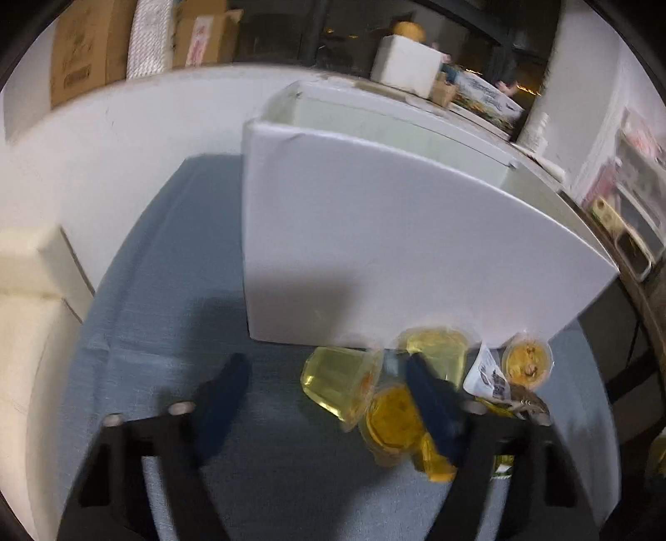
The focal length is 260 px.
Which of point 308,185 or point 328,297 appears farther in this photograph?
point 328,297

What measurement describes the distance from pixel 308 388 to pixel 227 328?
6.4 centimetres

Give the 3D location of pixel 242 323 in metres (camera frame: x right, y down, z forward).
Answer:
(-0.053, 0.022, 0.152)

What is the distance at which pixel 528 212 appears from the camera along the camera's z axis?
2.97 inches

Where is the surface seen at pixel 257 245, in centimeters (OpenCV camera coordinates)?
(-2.6, -1.5, 9.0)

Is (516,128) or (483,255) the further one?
(516,128)

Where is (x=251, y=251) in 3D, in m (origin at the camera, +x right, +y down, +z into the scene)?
(-0.029, -0.014, 0.092)

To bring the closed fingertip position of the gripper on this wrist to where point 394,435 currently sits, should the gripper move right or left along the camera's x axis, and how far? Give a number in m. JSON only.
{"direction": "right", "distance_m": 0.034}

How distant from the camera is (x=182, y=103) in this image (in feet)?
0.832

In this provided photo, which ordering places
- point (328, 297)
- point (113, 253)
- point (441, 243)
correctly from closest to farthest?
point (441, 243) < point (328, 297) < point (113, 253)

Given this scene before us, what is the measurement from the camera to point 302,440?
4.54 inches

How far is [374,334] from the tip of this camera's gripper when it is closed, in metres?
0.030

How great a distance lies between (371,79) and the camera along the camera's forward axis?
60.7 centimetres

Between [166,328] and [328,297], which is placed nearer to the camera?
[328,297]

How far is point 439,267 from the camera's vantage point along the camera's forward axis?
3.94 inches

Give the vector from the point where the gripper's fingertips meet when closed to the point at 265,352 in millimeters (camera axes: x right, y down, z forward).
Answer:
(-36, 3, 13)

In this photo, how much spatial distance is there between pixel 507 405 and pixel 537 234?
10.0 cm

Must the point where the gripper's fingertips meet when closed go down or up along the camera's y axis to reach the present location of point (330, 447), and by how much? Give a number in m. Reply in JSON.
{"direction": "down", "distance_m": 0.048}

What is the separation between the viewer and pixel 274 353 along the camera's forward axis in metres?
0.145

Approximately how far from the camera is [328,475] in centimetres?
10.5

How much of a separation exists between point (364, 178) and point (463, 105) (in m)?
0.801

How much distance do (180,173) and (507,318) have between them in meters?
0.368

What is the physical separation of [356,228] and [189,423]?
0.084 metres

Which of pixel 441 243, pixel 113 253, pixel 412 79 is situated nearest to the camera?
pixel 441 243

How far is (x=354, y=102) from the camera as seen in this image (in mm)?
207

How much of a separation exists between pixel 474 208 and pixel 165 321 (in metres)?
0.174

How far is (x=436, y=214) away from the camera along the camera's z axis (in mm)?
80
